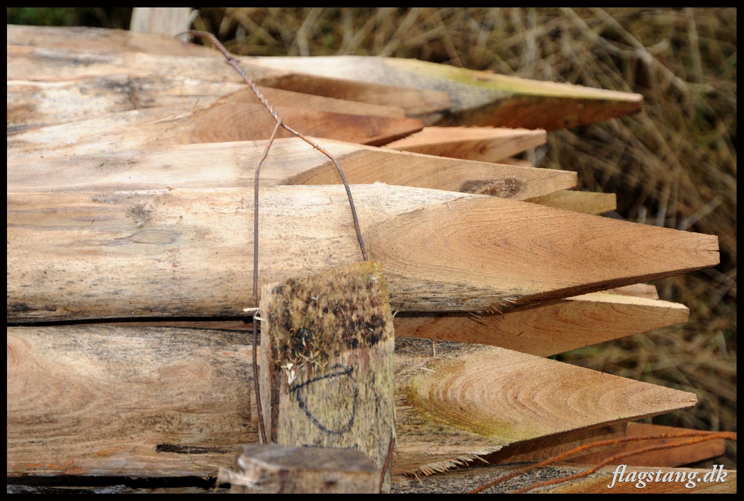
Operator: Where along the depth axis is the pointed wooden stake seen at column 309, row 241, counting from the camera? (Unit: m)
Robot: 0.398 meters.
